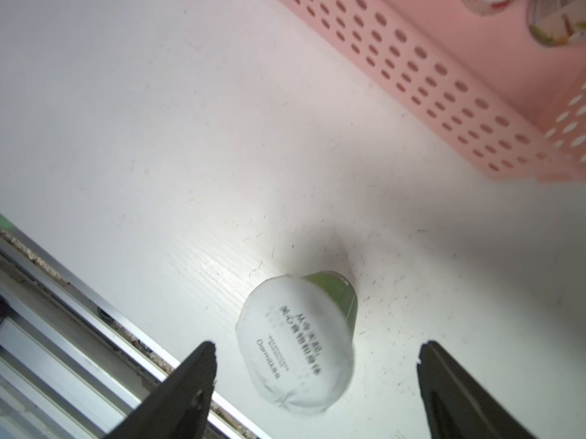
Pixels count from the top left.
Lining up the fingers on the pink basket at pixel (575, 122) means moving them 18 cm to the right and 6 cm up.
Relative to the camera, the pink basket sits at a depth of 18 cm.
